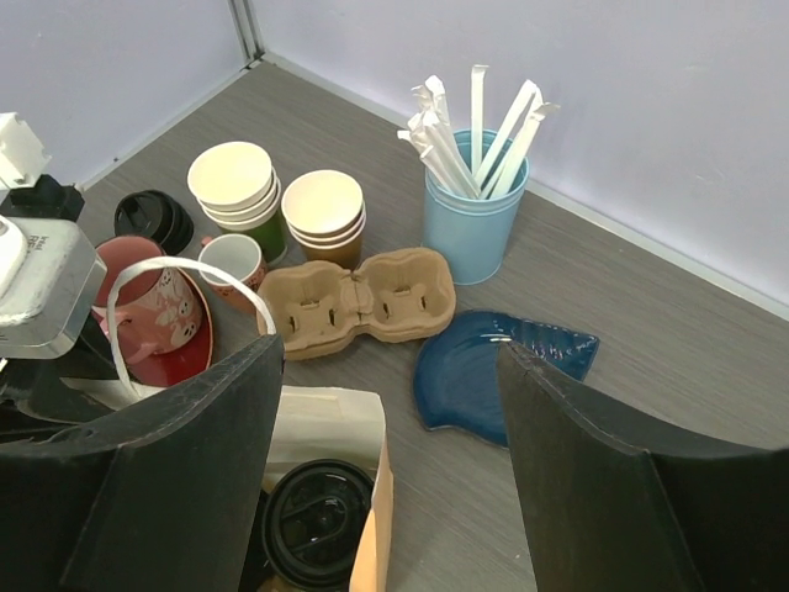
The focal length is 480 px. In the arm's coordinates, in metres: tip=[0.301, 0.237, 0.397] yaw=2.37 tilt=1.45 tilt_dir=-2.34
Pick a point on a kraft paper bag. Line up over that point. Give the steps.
Kraft paper bag: at (338, 424)
Where the gripper would land: (397, 525)
Error right in the image ≈ -0.036 m
Error up in the image ≈ 0.031 m
Image right, in the arm's axes = (cos(yaw), sin(yaw)) = (cos(2.37), sin(2.37)) = (-0.717, 0.697)
Image up, in the arm's axes = (-sin(yaw), cos(yaw)) = (-0.697, -0.717)
Move = error right × image right + error up × image up = -0.036 × (-0.717, 0.697) + 0.031 × (-0.697, -0.717) = (0.004, -0.047) m
Target = tip + move = (0.301, 0.237) + (0.004, -0.047) = (0.305, 0.190) m
Length of the move = √(0.004² + (-0.047)²) = 0.047 m
Lined up to begin with (within 0.02 m)? 0.047 ≥ 0.02, so no
